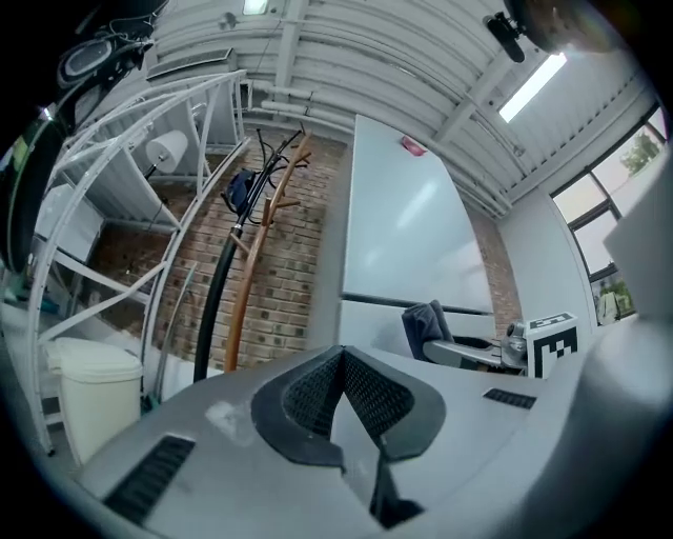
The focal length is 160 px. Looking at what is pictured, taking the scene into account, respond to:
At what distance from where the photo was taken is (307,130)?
141.1cm

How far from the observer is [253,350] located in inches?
26.08

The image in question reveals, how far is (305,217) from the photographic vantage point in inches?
39.60

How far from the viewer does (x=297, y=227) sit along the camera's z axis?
3.155 ft

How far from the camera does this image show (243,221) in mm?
607

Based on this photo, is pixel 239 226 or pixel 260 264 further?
pixel 260 264

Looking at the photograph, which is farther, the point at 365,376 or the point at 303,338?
the point at 303,338

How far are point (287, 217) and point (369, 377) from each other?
1.034m

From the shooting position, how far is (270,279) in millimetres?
806

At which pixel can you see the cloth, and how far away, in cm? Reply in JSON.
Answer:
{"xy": [426, 323], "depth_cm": 18.4}

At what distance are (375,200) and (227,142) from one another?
144.2cm

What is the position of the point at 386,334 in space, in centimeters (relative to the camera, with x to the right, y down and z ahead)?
(7.4, 10.3, 23.9)

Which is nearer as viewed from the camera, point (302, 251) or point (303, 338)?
point (303, 338)

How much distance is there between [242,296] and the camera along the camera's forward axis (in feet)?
1.280

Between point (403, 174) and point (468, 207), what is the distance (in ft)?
7.796

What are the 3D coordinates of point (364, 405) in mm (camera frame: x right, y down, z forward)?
(15, 84, 80)

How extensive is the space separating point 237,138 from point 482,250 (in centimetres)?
282.2

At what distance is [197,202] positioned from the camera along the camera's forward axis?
2.364ft
